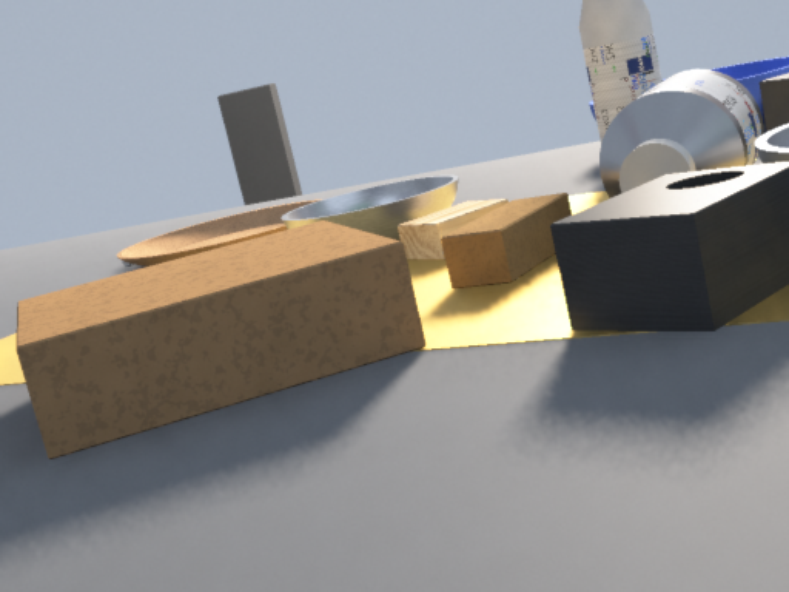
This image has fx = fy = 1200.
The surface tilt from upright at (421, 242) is 0°.
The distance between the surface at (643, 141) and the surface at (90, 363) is 25.3 centimetres.
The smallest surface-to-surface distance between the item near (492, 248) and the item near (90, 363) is 4.2 centimetres.
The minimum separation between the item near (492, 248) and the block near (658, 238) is 7.8 centimetres.
